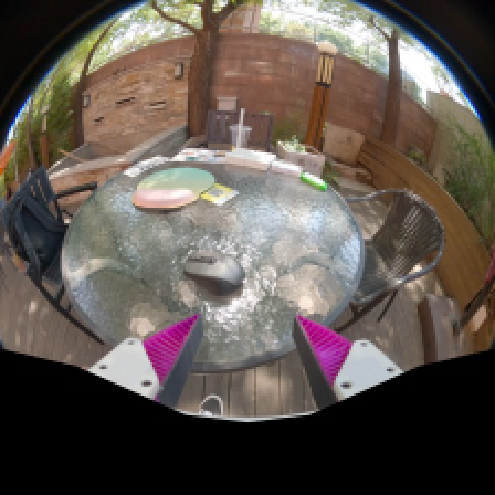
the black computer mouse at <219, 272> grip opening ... 6 cm
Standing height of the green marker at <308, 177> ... 2 cm
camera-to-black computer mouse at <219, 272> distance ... 26 cm
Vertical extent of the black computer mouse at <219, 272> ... 4 cm
